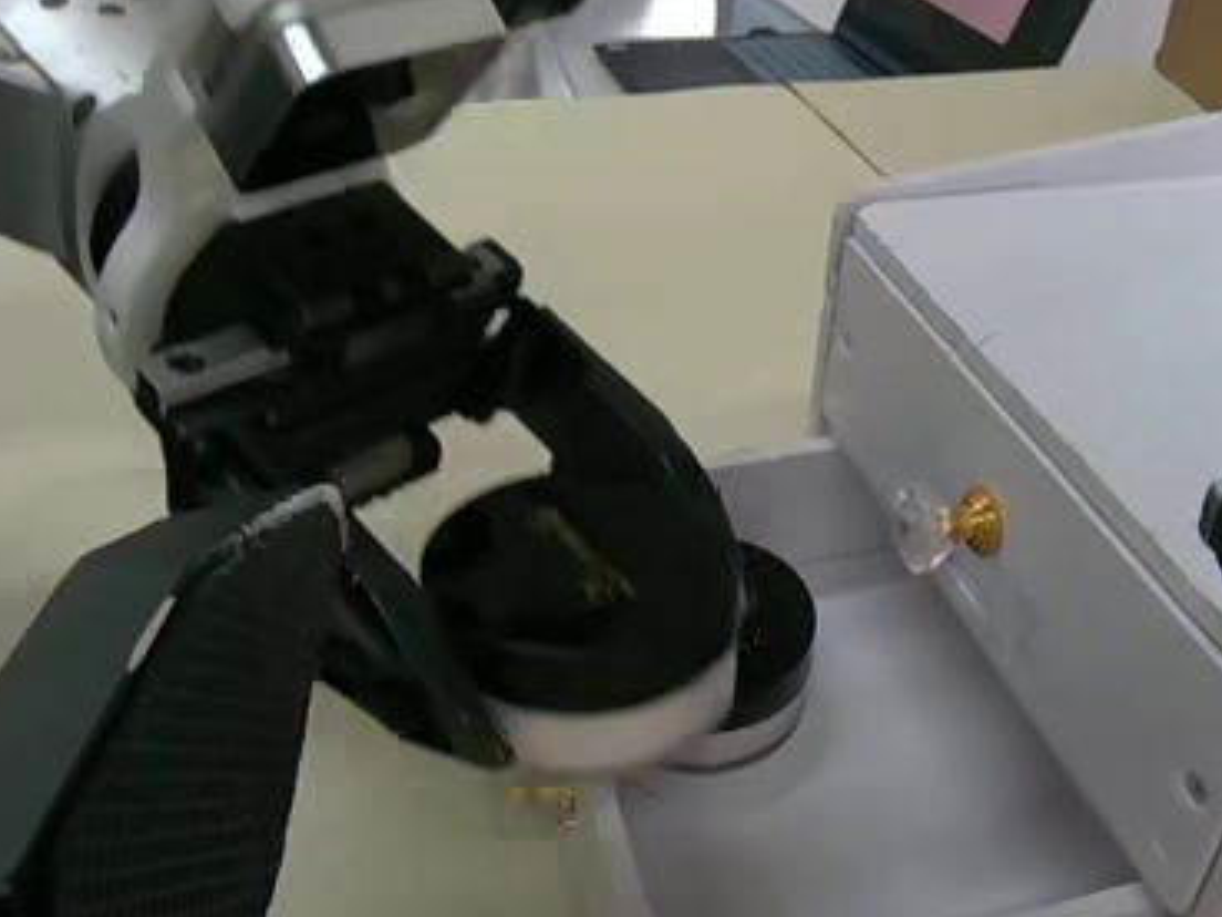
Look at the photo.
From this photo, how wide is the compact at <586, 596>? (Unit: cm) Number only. 5.1
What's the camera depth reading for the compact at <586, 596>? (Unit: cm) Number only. 21.5
